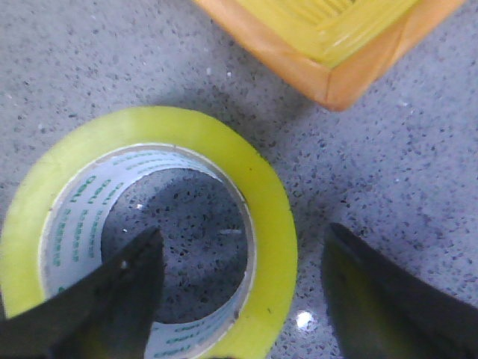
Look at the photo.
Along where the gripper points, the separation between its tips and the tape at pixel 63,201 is 1.4 in.
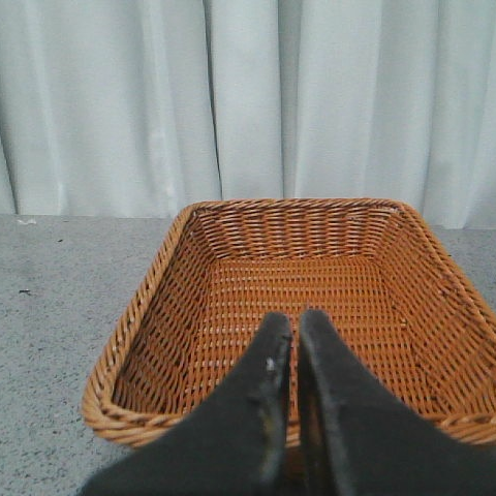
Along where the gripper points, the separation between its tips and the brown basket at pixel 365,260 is 15.3 in.
